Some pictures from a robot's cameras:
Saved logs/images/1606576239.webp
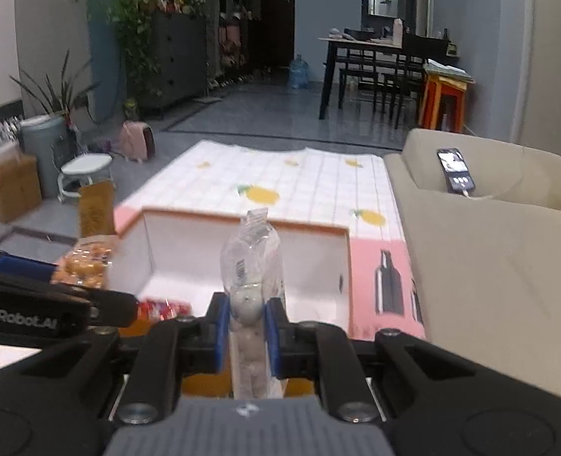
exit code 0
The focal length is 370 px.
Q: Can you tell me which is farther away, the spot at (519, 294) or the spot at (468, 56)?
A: The spot at (468, 56)
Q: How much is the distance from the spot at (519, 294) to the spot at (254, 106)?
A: 3.49 metres
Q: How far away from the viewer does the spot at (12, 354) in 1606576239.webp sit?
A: 0.38 metres
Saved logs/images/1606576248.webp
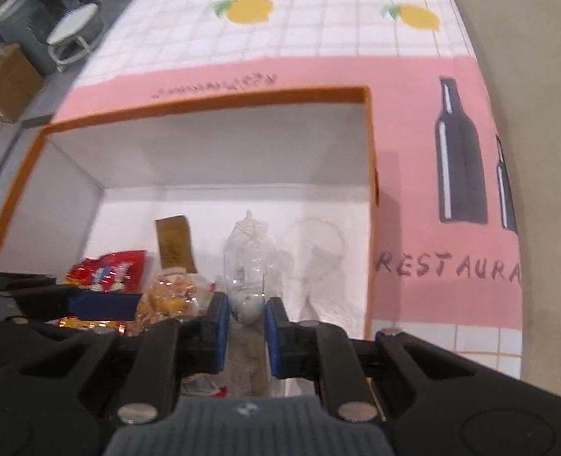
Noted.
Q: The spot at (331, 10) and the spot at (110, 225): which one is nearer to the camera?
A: The spot at (110, 225)
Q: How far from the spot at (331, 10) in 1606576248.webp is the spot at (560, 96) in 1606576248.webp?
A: 0.32 metres
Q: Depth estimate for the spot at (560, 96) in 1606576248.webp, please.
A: 0.32 metres
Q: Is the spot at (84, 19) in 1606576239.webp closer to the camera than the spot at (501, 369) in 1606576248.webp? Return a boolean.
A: False
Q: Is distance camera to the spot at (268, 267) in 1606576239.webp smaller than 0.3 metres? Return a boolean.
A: True
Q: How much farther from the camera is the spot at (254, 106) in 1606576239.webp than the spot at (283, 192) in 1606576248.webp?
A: 3.37 metres
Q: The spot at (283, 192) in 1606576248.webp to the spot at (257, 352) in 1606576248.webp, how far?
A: 0.22 metres
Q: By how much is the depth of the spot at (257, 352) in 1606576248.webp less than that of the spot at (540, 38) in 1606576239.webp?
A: 1.72 metres
